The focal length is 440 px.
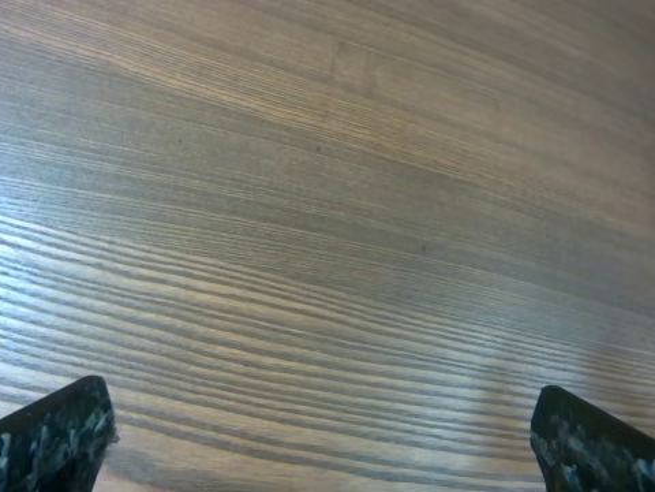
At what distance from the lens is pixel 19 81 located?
0.288m

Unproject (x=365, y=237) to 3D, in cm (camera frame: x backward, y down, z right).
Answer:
(-33.9, -0.7, 2.9)

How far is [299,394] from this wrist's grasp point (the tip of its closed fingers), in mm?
205

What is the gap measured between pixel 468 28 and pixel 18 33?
0.391 meters

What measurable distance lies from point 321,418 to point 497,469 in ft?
0.463

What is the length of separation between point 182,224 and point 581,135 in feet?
1.343

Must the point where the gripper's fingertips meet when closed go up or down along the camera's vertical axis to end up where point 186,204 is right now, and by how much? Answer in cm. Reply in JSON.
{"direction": "up", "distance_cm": 6.2}

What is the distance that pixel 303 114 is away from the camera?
0.353 m

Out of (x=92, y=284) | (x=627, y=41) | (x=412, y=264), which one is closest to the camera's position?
(x=92, y=284)

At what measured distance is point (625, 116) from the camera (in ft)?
1.616

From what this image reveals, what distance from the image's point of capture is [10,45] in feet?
0.959

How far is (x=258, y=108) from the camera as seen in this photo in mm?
340

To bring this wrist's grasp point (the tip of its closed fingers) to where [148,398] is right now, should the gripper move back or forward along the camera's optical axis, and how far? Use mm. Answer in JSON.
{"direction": "forward", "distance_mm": 165}

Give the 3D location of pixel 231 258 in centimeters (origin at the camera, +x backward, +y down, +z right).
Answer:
(-30.0, 0.9, -6.5)

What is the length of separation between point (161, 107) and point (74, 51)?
2.72 inches

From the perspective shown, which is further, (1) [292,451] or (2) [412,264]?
(2) [412,264]

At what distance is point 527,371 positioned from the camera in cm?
35.4

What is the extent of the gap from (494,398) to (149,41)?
373 millimetres

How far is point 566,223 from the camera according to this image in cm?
41.5

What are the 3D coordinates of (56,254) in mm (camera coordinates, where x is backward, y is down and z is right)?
(-266, 5, -163)

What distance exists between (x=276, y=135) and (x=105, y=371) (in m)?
0.198

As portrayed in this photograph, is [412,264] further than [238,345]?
Yes

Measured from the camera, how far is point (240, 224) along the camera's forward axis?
30.9 centimetres

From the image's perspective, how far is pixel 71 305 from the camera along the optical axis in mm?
261

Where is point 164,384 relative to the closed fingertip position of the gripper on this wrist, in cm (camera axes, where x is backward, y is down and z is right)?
(-17.0, 4.9, -9.7)

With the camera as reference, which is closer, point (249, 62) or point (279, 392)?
point (279, 392)

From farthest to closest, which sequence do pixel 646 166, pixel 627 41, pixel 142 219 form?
1. pixel 627 41
2. pixel 646 166
3. pixel 142 219
